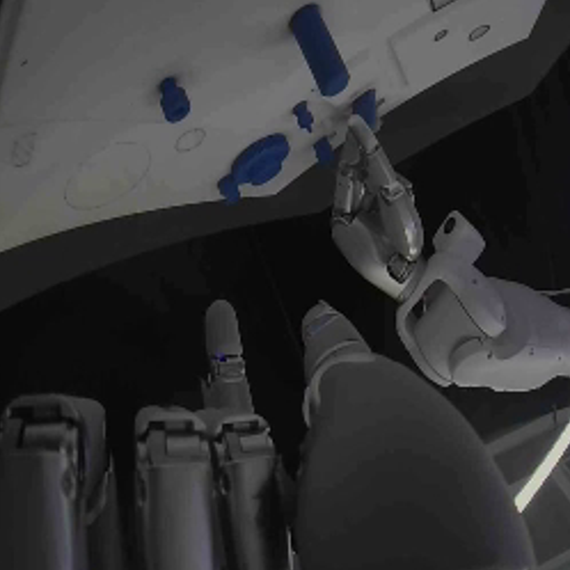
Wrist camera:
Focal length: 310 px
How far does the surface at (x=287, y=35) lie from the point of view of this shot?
0.171 m
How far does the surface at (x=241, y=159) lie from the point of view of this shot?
0.319 m
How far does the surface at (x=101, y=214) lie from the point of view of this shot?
0.254 m
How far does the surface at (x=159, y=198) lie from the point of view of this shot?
0.300 m
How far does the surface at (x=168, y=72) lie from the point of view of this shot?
0.148 m
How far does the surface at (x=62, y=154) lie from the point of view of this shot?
0.162 m
